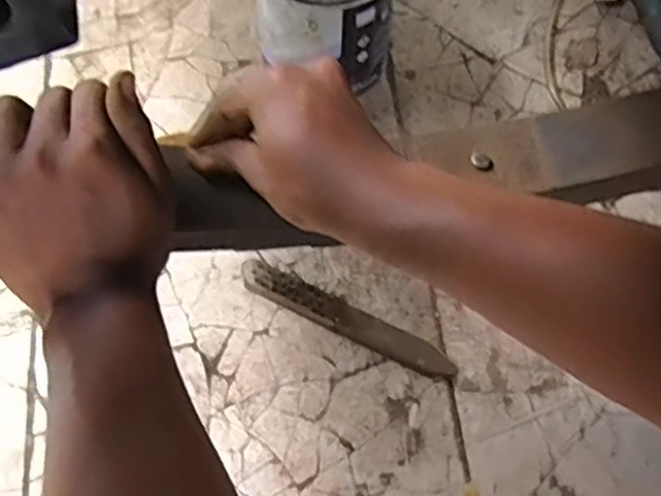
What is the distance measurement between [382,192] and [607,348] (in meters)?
0.129

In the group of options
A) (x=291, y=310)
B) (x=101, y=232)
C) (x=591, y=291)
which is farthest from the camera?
(x=291, y=310)

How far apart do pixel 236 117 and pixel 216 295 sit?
1.112 feet

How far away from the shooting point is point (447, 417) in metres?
0.655

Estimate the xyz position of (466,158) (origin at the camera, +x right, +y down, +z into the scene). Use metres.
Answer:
(0.096, -0.063, 0.487)

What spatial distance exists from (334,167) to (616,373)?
0.166 meters

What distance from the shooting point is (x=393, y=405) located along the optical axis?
662 millimetres

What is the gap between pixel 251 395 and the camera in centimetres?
66.6

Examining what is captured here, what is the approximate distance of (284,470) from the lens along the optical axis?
0.636m

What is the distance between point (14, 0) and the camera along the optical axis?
0.245 meters

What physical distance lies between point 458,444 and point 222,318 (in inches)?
10.32

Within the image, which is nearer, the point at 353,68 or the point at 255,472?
the point at 255,472

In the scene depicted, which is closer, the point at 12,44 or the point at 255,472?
the point at 12,44

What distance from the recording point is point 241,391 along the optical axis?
0.667m

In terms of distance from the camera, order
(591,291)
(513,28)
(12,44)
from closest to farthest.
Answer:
(12,44) → (591,291) → (513,28)

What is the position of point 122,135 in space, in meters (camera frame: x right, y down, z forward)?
(-0.107, -0.058, 0.360)

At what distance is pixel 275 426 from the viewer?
654 millimetres

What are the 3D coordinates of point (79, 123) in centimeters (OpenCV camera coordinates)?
(-12.6, -6.3, 35.2)

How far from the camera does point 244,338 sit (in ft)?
2.259

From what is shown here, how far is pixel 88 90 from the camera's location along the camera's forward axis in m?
0.367

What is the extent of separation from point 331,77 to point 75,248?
0.161 metres

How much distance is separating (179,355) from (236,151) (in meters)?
0.336

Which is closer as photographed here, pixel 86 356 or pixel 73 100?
pixel 86 356
